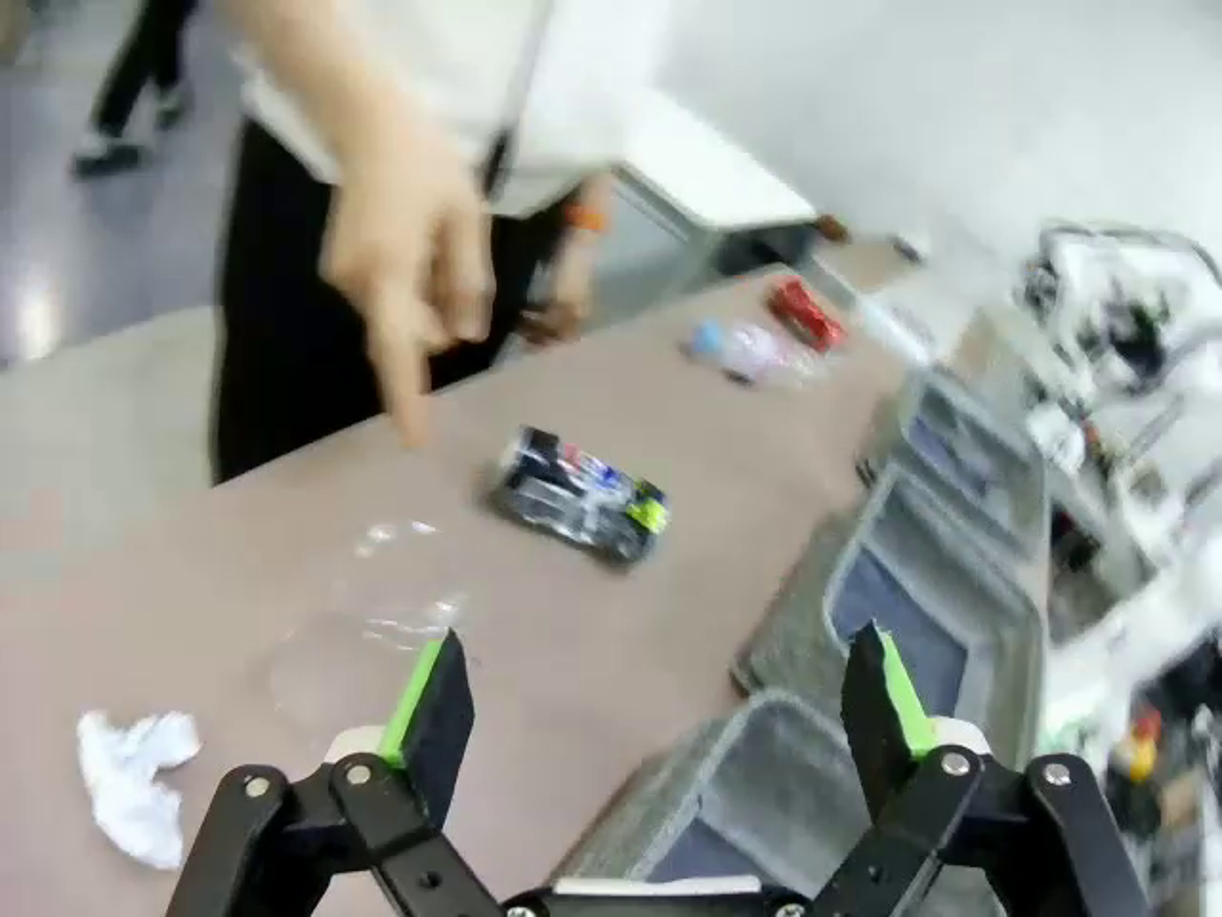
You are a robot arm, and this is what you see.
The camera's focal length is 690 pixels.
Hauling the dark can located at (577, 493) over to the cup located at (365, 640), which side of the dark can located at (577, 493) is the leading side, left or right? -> left
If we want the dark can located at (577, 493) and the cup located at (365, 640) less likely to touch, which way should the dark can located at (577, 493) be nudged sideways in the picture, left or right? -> right
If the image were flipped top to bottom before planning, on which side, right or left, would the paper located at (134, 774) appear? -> left
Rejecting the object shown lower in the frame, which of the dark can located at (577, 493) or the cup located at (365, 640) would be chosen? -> the dark can
